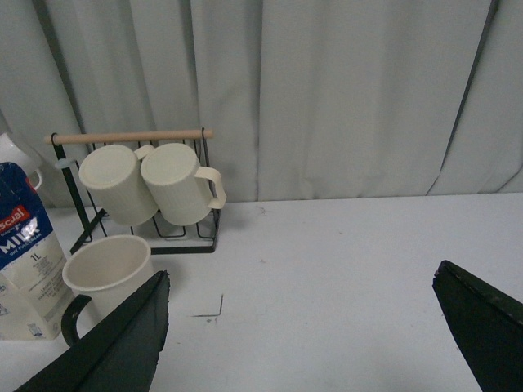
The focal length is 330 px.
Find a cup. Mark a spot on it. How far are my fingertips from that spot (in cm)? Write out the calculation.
Where the fingertips would meet: at (287, 273), depth ≈ 10.0 cm
Cup: at (105, 273), depth ≈ 41.6 cm
Forward = object depth − fingertip depth = 41.6 − 10.0 = 31.6 cm
Right of the fingertips ≈ -20.9 cm
Down from the fingertips ≈ 7.3 cm
Distance = √(forward² + right² + down²) = √(31.6² + (-20.9)² + 7.3²) = 38.6 cm
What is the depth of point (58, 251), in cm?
37.6
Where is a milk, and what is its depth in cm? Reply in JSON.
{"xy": [29, 265], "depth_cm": 34.2}
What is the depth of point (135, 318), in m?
0.077
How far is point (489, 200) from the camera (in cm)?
62.9
